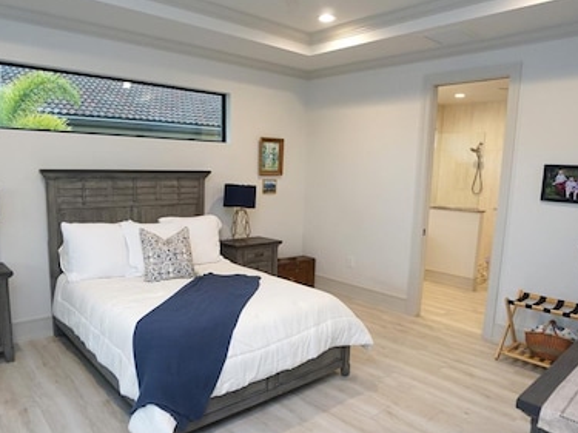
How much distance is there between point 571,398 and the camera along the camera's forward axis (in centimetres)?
128

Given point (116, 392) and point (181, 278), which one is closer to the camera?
point (116, 392)

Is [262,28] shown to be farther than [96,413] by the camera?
Yes

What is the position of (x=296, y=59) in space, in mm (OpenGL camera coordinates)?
(74, 1649, -4835)

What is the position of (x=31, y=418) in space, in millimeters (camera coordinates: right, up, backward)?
(-1531, -1203, -2527)

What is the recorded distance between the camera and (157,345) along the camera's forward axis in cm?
228

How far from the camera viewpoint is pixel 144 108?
428 cm

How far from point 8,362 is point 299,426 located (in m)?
2.25

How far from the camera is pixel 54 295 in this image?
3.67 meters

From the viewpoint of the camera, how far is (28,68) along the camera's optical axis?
12.0 feet

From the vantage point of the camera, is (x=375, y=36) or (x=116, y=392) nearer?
(x=116, y=392)

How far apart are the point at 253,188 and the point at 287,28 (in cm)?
156

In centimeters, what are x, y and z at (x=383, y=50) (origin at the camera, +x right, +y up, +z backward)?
(89, 157, -438)

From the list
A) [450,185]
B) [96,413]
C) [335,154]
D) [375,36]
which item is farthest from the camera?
[450,185]

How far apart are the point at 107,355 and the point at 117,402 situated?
37 centimetres

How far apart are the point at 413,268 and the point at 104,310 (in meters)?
3.12

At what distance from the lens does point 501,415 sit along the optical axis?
9.18ft

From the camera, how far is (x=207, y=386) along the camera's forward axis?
2314 mm

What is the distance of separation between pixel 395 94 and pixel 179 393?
373cm

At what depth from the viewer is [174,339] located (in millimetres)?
2313

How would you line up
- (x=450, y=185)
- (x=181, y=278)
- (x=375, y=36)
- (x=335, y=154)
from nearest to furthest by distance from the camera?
(x=181, y=278) < (x=375, y=36) < (x=335, y=154) < (x=450, y=185)

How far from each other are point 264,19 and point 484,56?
6.50 ft

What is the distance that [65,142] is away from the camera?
3.78 meters
